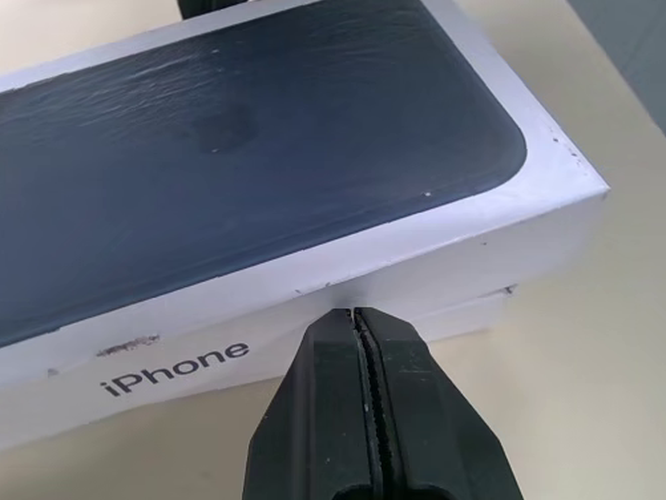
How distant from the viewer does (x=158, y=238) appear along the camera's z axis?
9.7 cm

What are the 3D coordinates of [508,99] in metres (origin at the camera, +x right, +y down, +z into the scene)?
(0.035, -0.031, 0.110)

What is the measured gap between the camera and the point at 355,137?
0.349ft

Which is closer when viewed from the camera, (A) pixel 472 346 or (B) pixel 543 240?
(B) pixel 543 240

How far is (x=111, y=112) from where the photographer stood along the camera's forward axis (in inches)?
4.65

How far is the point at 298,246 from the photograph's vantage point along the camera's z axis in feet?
0.307

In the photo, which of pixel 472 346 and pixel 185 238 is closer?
pixel 185 238

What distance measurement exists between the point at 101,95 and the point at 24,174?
2.6 centimetres

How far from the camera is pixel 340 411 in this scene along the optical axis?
6.5cm

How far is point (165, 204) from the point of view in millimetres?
102

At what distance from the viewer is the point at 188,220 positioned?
99 mm

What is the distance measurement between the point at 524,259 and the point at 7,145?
11.5cm

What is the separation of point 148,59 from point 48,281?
0.205ft

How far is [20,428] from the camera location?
0.326 ft

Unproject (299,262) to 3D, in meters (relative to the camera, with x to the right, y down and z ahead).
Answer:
(-0.006, 0.002, 0.092)

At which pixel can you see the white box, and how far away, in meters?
(461, 315), 0.119 meters
